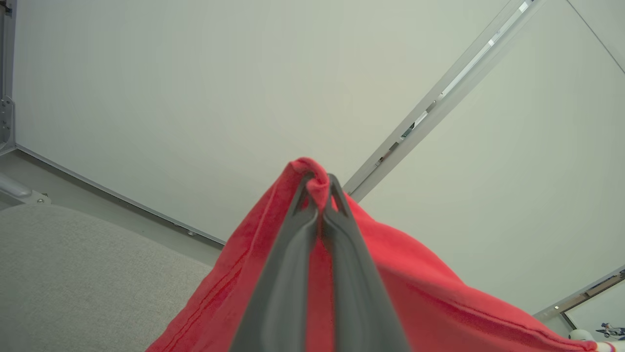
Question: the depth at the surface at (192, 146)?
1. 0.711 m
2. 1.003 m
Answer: 1.

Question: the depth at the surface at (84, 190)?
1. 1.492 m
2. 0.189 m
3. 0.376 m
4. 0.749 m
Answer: 4.

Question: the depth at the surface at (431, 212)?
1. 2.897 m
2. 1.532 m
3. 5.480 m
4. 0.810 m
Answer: 4.

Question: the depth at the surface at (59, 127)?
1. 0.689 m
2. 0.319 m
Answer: 1.

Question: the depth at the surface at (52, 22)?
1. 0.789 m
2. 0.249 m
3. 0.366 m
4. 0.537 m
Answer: 4.

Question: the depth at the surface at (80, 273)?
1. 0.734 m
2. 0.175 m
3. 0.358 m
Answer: 3.

